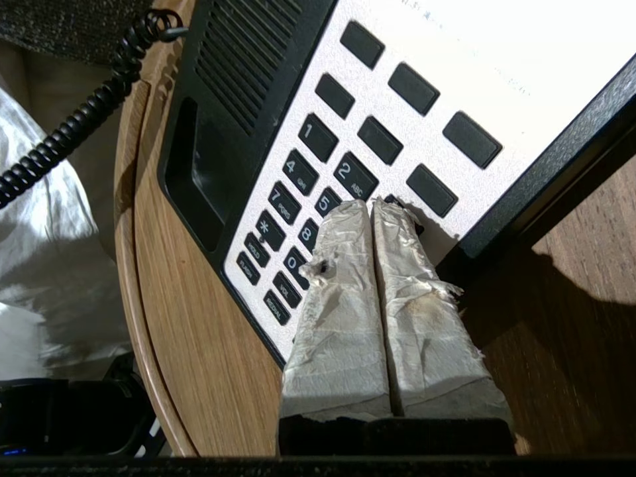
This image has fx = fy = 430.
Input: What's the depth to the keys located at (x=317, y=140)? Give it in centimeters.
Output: 14.6 cm
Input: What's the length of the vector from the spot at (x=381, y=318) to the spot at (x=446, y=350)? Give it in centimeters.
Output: 1.5 cm
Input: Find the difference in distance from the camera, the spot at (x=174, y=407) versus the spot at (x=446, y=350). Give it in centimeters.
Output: 24.8 cm
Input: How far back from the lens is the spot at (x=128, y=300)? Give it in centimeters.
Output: 34.8 cm
